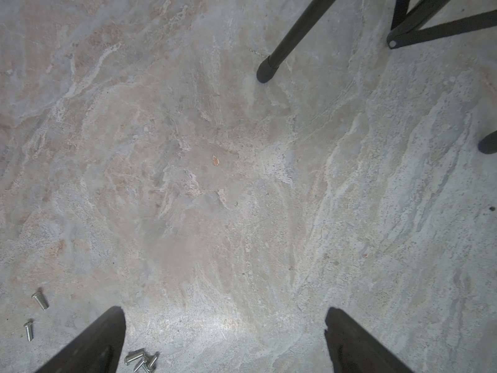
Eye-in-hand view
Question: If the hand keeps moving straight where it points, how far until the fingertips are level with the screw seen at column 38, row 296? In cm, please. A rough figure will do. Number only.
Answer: 12

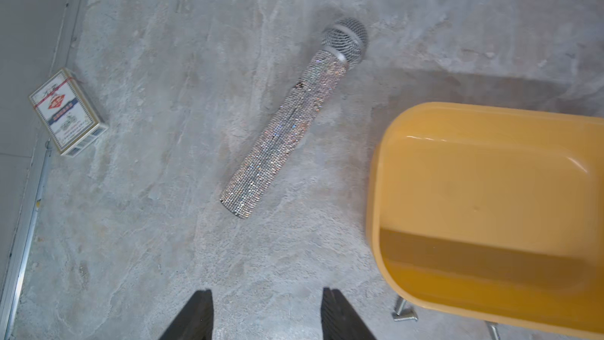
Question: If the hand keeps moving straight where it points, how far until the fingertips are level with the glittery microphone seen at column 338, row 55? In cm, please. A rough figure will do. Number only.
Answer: 21

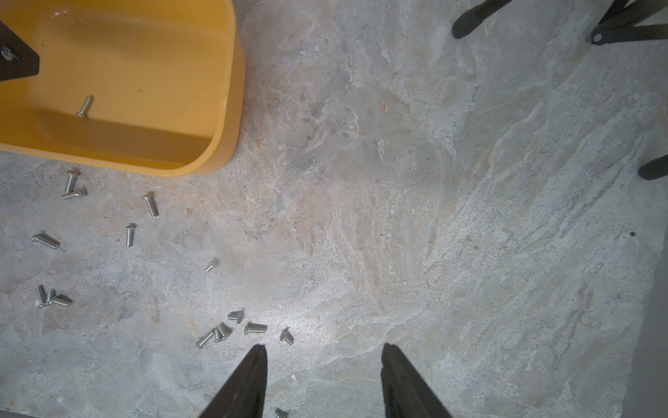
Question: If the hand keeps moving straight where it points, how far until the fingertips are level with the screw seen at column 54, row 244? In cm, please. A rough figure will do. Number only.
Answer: 17

